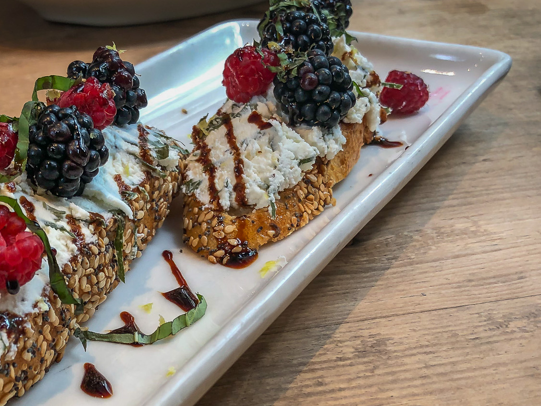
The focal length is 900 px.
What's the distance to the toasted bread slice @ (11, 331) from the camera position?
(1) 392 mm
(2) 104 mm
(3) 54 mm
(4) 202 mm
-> 4
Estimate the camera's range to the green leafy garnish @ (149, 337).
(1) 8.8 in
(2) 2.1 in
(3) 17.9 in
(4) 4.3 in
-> 1
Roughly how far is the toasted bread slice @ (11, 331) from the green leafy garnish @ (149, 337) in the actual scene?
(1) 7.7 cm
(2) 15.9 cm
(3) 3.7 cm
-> 3
